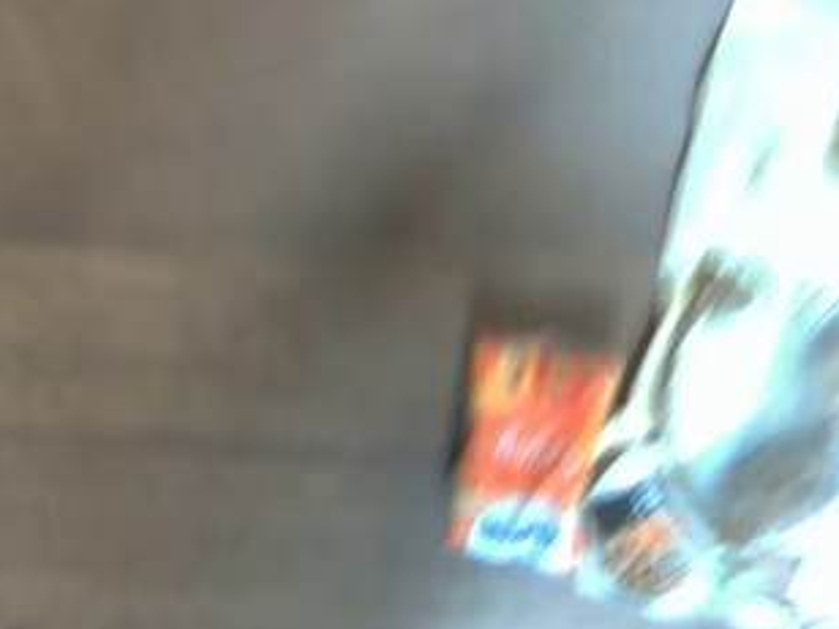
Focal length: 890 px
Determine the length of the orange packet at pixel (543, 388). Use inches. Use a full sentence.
Based on the photo, the length of the orange packet at pixel (543, 388) is estimated at 3.4 inches.
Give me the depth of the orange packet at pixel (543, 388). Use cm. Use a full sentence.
In this image, the depth of the orange packet at pixel (543, 388) is roughly 32.3 centimetres.
